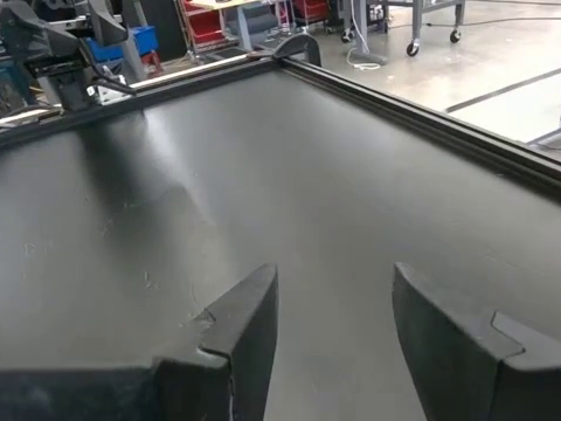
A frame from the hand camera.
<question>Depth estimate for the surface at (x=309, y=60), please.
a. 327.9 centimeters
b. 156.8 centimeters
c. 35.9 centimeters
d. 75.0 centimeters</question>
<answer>d. 75.0 centimeters</answer>
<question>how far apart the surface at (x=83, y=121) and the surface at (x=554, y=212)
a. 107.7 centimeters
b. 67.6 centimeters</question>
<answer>b. 67.6 centimeters</answer>
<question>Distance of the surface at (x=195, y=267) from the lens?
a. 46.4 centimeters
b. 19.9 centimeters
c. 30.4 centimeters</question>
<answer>c. 30.4 centimeters</answer>
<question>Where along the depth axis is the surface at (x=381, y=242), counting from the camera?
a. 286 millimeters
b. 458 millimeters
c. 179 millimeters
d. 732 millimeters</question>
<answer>a. 286 millimeters</answer>
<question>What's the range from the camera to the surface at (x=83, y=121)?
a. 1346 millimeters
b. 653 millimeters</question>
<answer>b. 653 millimeters</answer>
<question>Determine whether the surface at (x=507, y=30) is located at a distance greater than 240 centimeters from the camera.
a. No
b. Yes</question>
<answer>b. Yes</answer>
